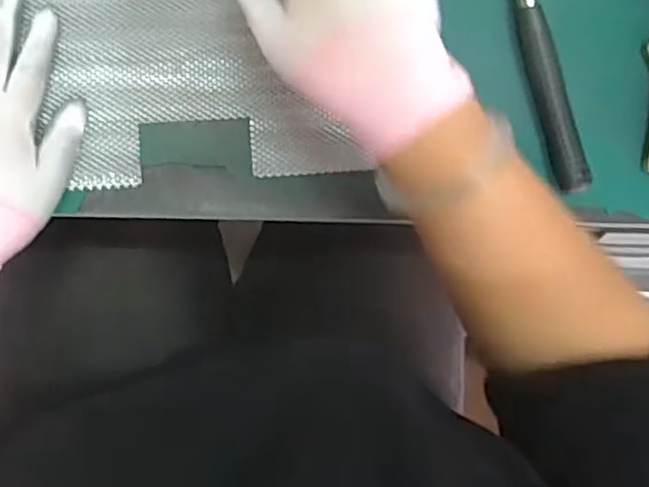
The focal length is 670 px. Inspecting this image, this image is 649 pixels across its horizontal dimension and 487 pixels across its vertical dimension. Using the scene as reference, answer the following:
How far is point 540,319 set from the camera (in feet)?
1.250

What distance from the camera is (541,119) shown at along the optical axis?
495mm

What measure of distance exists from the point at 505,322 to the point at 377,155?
116 millimetres

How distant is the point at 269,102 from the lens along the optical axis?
44.7 centimetres

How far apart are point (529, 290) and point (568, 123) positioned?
16.9 centimetres

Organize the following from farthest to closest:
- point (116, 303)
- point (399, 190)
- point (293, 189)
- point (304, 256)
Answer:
1. point (304, 256)
2. point (116, 303)
3. point (293, 189)
4. point (399, 190)

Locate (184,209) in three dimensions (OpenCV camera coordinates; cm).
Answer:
(-9.6, -2.3, 44.4)

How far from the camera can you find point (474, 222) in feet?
1.207

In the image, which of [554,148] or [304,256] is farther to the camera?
[304,256]

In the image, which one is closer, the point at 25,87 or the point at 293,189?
the point at 25,87

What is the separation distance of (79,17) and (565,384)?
1.182 feet

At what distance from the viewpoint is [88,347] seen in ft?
1.830

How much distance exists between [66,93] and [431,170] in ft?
0.775

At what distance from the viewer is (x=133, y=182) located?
429mm

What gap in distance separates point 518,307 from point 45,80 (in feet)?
1.006

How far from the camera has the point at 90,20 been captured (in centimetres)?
41.4

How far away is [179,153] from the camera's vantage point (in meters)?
0.438

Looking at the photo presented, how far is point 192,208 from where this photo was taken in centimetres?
44.6

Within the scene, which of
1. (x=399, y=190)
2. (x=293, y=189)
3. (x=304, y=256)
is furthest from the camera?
(x=304, y=256)

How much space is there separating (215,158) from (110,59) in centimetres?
9.8

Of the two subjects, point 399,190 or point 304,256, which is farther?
point 304,256

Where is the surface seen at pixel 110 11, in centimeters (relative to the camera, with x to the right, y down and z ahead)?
(-14.4, -15.6, 41.8)

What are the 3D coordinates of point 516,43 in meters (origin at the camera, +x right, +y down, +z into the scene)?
(0.134, -0.144, 0.488)
